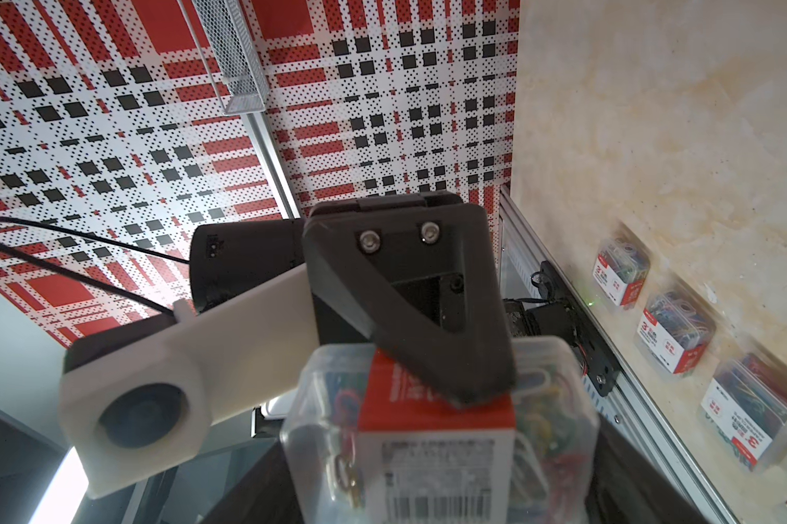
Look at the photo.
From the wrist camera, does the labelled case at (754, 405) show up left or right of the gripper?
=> right
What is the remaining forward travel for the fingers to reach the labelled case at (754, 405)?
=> 110mm
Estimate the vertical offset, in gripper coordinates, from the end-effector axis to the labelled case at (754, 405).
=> down: 113mm
